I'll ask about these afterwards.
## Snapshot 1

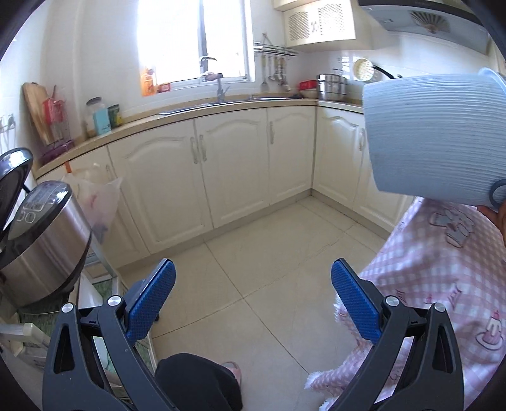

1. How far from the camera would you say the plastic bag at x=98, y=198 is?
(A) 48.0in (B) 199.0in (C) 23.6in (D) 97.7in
C
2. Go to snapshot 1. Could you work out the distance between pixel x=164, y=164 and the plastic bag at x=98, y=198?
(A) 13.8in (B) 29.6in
A
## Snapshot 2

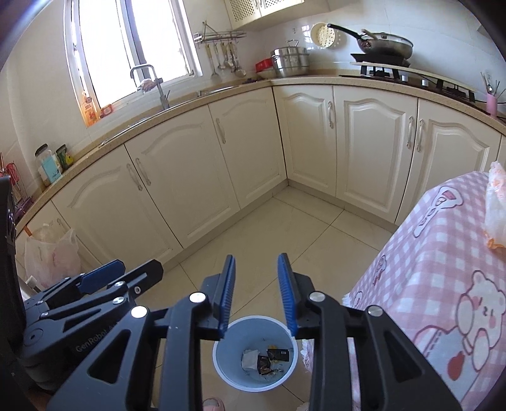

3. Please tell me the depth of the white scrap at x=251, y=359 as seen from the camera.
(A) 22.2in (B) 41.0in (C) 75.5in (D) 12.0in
A
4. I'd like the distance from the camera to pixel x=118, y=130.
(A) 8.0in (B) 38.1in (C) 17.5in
B
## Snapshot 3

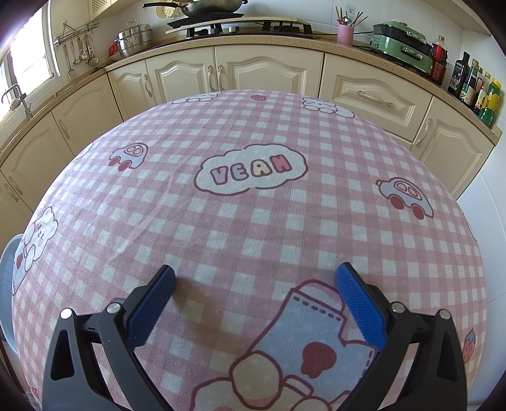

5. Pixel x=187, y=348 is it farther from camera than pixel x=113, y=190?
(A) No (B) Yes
A
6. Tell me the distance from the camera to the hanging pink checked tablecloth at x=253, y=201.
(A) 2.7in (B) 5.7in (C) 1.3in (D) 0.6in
B
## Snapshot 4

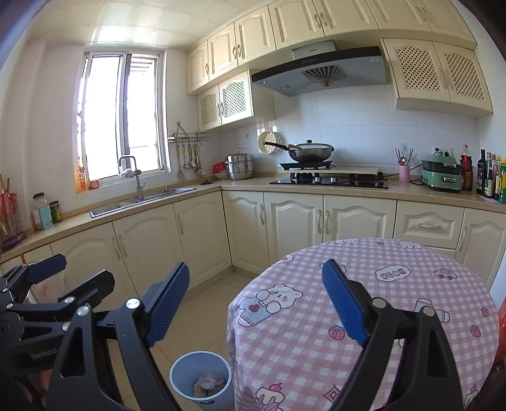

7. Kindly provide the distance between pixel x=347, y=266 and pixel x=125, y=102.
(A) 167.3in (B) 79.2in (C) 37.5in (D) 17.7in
B
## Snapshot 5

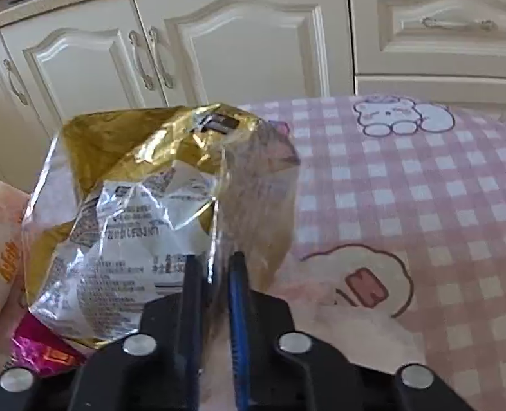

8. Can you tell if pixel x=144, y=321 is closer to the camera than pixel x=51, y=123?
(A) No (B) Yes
B
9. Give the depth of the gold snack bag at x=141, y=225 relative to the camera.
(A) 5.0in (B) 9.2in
A
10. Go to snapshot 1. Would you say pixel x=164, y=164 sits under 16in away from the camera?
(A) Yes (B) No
B
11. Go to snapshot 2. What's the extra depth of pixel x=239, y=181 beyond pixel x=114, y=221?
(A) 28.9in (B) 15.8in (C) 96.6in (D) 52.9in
B
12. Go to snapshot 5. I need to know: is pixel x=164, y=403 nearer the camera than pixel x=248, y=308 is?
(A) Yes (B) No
A
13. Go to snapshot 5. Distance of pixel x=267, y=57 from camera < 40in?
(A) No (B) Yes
B
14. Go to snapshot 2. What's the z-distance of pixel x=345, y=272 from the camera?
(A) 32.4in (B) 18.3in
A
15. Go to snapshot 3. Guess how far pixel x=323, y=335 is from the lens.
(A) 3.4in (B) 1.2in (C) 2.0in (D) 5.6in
A
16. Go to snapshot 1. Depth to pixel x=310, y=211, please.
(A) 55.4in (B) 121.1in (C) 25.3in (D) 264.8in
A
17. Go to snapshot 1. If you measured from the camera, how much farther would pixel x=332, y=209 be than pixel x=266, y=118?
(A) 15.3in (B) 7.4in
A
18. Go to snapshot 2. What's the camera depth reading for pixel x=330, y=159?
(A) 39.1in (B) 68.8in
A
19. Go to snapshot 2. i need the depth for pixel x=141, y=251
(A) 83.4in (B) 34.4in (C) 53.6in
B
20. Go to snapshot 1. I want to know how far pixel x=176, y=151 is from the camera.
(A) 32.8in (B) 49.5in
A
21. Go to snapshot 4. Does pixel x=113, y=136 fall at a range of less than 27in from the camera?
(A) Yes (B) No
B
